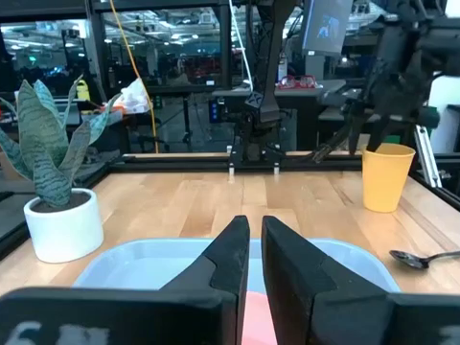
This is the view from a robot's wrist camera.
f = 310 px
Query: After a vertical flip of this frame, where would the potted plant appear: right or left?
Result: left
Query: If the camera swivels sideways, in which direction, left or right, does the potted plant get centred before it is lost?
Result: left
